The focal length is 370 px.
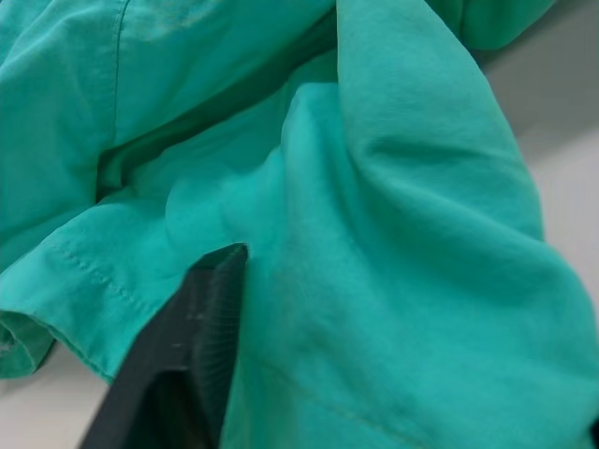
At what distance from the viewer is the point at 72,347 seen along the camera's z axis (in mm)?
96

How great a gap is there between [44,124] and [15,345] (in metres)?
0.097

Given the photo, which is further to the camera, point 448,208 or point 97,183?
point 97,183

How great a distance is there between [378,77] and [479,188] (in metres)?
0.032

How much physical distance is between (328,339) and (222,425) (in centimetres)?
2.5

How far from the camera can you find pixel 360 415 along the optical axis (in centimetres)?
6.8

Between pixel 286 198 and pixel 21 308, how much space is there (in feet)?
0.248

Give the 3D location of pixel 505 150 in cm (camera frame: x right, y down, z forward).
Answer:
(4.2, -1.5, 7.5)

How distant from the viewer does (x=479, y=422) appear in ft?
0.196

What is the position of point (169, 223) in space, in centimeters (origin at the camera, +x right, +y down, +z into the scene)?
(-4.0, 0.0, 11.4)

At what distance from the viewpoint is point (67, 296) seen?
0.098 meters

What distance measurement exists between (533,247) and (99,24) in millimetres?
119

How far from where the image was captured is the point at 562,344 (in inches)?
2.49

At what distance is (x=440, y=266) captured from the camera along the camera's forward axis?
7.4 centimetres

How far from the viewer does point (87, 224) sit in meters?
0.113

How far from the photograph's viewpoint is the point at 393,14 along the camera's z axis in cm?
8.3

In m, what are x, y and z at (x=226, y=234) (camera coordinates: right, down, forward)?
(-0.021, 0.003, 0.106)

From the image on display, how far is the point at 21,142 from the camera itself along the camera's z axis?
4.38 inches

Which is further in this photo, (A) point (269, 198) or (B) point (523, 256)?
(A) point (269, 198)

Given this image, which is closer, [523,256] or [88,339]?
[523,256]
